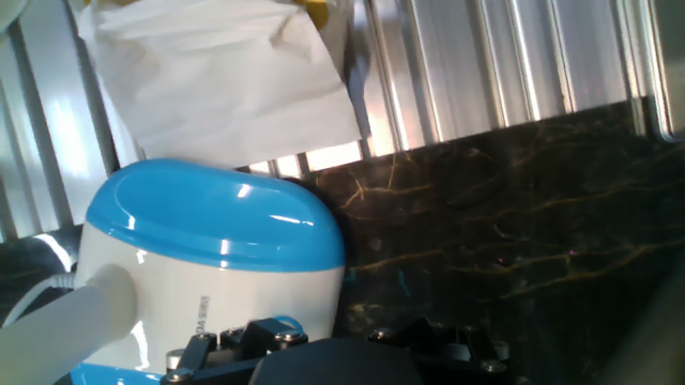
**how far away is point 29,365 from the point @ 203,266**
Around 3.7 inches.

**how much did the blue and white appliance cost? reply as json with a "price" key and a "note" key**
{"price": null, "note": "can't tell the price from a photo"}

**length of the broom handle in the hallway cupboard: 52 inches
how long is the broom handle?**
52 inches

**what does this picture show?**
a blue and white appliance sits on a dark marbled counter beside a ridged metal surface with a white paper or cloth on it, with part of a black gripper at the bottom edge.

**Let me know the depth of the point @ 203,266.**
Around 10.7 inches.

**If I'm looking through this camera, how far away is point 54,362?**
Around 8.5 inches.

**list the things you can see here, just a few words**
blue and white appliance, white paper or cloth, ridged metal surface, dark marbled counter, black gripper

